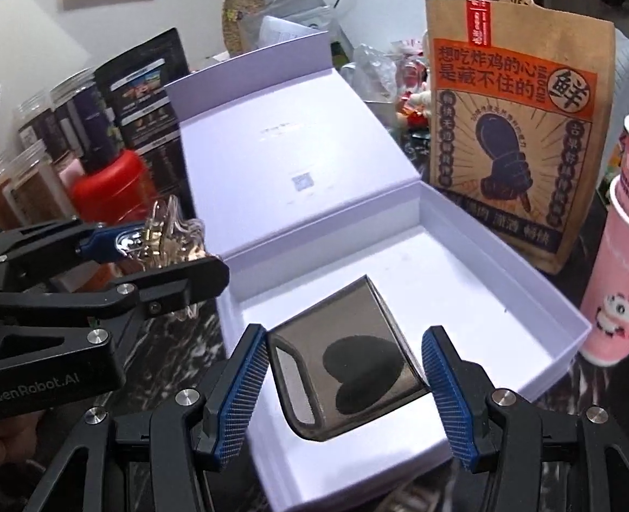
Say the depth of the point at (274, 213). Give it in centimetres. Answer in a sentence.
From where the picture was taken, the point at (274, 213) is about 31.8 centimetres away.
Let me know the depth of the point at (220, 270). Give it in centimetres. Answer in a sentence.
The distance between the lens and the point at (220, 270) is 14.2 centimetres.
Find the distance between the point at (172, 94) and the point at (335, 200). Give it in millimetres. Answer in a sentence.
The real-world distance between the point at (172, 94) and the point at (335, 200) is approximately 259 millimetres.
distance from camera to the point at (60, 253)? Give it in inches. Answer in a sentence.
Relative to the camera, the point at (60, 253) sits at a depth of 5.4 inches.
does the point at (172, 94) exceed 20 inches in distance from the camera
no
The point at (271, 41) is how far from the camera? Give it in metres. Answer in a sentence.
Seen from the camera, the point at (271, 41) lies at a depth of 0.514 metres.
